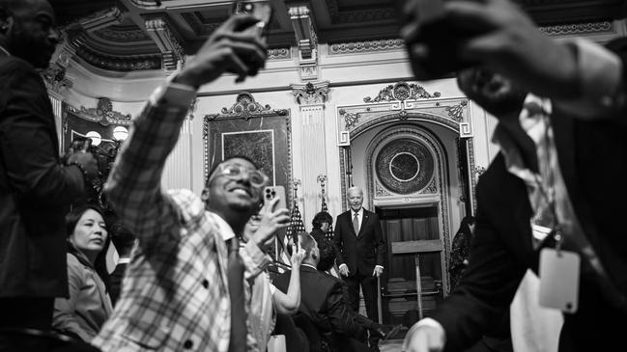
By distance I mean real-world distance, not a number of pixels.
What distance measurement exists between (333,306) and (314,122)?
6.62 metres

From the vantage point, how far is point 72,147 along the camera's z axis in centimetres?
221

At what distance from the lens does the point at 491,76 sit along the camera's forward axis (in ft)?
4.47

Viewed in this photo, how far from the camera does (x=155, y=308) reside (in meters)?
1.70

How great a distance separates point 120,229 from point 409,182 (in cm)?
931

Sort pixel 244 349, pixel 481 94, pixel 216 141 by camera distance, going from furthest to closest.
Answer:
pixel 216 141 > pixel 244 349 > pixel 481 94

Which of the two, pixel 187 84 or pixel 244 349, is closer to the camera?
pixel 187 84

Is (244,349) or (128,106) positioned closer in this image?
(244,349)

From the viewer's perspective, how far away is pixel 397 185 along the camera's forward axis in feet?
41.8

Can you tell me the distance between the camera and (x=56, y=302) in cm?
260

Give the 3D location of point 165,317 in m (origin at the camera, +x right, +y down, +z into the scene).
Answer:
(-0.41, 0.40, 1.70)

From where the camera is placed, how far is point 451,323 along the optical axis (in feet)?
5.12

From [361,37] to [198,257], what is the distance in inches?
390

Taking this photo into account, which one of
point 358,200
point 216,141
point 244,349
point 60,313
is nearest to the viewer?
point 244,349

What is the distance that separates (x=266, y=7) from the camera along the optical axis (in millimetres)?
1489

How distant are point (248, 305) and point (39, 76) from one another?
1033 mm

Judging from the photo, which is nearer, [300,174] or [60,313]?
[60,313]

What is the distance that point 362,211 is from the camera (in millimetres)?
9492

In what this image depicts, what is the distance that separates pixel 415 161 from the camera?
12.7 m

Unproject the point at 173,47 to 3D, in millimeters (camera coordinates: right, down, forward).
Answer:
(-2525, -2316, 10961)

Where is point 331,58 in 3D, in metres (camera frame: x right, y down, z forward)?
(0.34, -2.17, 11.20)

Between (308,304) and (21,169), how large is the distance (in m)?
3.09

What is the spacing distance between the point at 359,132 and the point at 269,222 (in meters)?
8.72
